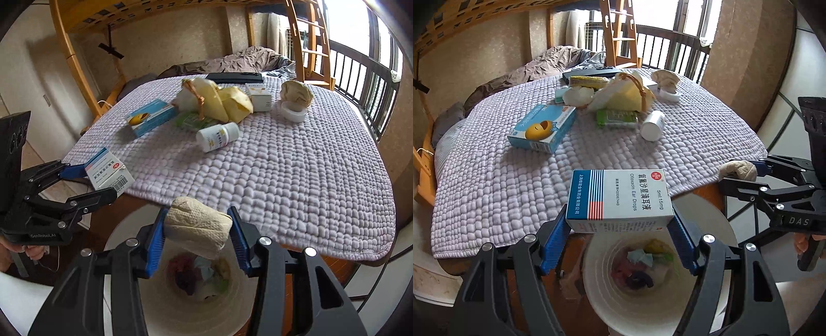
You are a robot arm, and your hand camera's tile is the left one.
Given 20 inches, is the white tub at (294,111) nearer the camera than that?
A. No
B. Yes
B
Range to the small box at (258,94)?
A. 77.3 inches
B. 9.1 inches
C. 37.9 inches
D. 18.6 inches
B
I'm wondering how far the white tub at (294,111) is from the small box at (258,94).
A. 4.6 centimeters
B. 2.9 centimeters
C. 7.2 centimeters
C
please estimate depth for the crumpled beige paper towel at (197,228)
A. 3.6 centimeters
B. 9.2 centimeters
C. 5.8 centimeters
B
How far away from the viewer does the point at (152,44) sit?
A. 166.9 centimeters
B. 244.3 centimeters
A
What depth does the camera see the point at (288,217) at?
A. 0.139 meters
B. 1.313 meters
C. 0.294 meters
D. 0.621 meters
A
